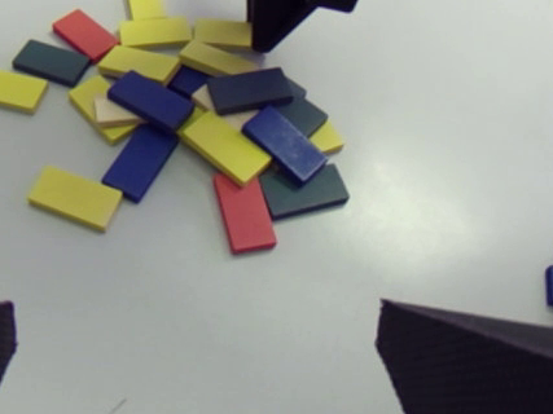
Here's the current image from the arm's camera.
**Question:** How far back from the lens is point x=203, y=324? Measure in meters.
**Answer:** Approximately 0.254 meters.

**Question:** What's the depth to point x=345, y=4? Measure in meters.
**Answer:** Approximately 0.239 meters.

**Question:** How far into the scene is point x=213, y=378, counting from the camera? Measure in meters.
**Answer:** Approximately 0.242 meters.

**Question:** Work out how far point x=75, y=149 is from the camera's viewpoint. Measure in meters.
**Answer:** Approximately 0.287 meters.

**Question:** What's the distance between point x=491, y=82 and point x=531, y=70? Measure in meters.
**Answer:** Approximately 0.043 meters.

